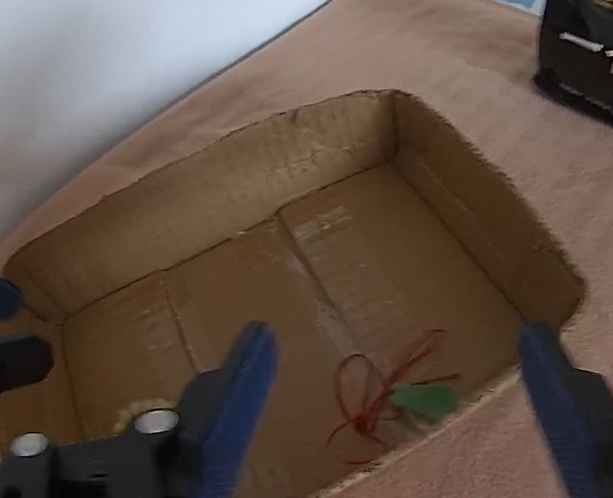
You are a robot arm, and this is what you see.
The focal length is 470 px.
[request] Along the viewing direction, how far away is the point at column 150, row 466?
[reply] The camera is 7.1 centimeters from the point at column 150, row 466.
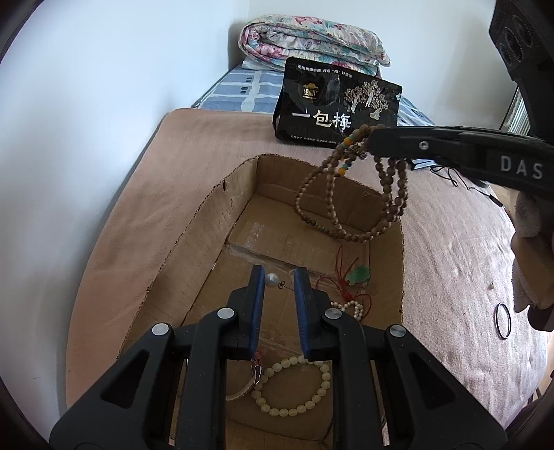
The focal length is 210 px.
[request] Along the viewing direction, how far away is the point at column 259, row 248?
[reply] The camera is 21.4 centimeters from the point at column 259, row 248.
